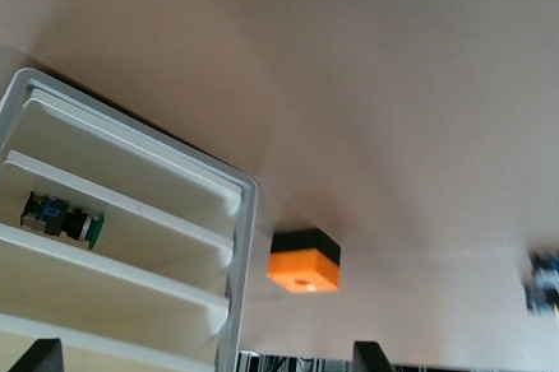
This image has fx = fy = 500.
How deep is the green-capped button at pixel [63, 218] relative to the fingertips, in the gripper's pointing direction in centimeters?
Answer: 33.1 cm
